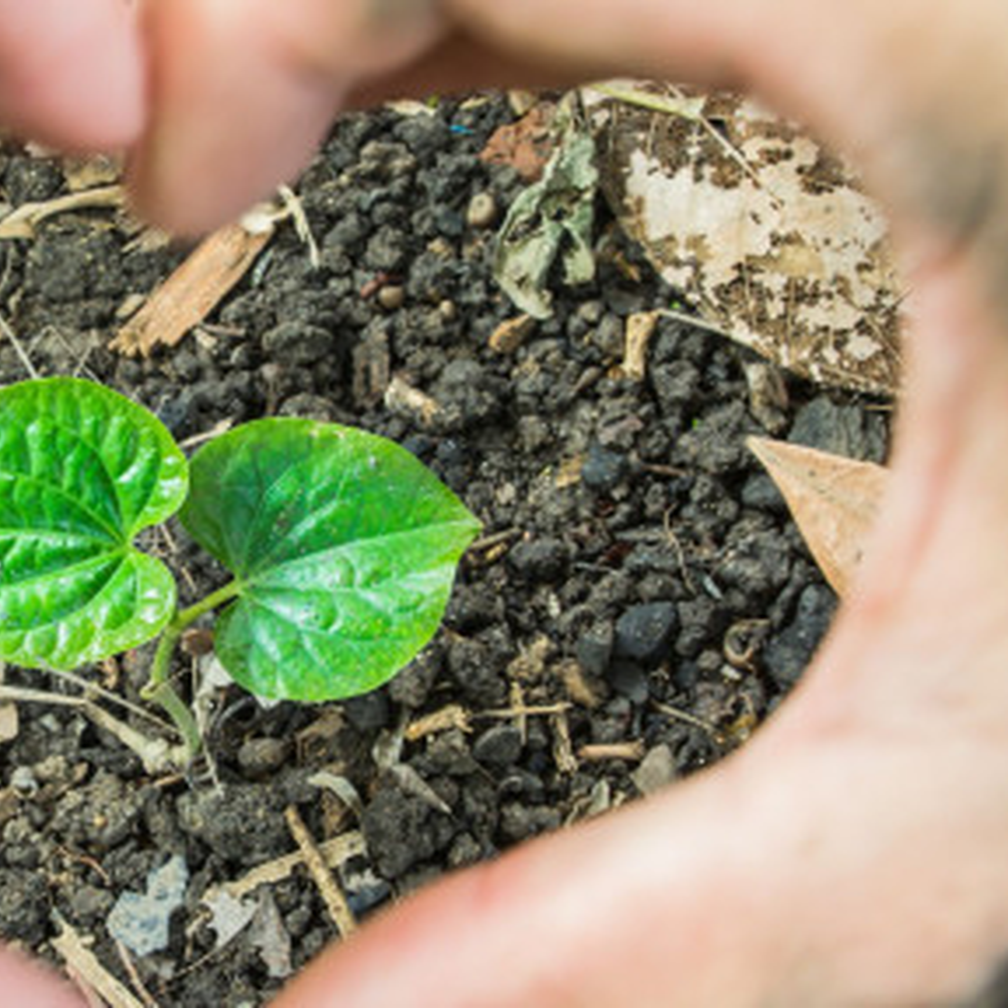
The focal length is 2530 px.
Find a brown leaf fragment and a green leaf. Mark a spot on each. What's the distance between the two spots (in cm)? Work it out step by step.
Brown leaf fragment: pixel (827, 502), depth ≈ 33.4 cm
Green leaf: pixel (29, 523), depth ≈ 30.8 cm
Gap in the image plane ≈ 10.3 cm
Depth gap = 33.4 − 30.8 = 2.6 cm
Straight-line distance = √(gap in the image plane² + depth gap²) = √(10.3² + 2.6²) = 10.6 cm
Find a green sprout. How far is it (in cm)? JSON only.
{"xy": [117, 477], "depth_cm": 30.6}
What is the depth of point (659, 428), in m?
0.348
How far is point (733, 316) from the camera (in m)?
0.349
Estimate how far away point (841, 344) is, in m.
0.345
